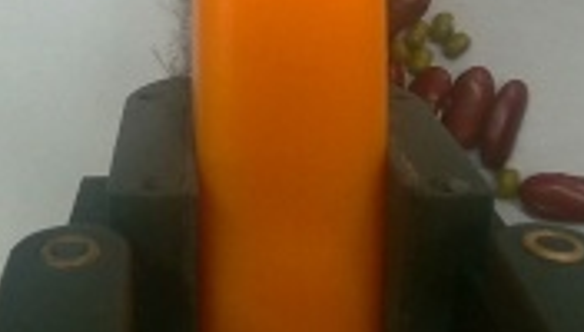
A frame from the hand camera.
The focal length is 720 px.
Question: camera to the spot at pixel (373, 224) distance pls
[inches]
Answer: 3.0

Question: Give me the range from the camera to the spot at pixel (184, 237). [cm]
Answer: 7.0

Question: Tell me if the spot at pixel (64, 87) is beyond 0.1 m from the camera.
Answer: Yes

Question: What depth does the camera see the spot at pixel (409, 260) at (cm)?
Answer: 7.3

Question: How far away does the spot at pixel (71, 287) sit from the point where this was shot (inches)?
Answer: 2.5

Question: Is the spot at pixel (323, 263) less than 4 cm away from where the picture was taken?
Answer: No

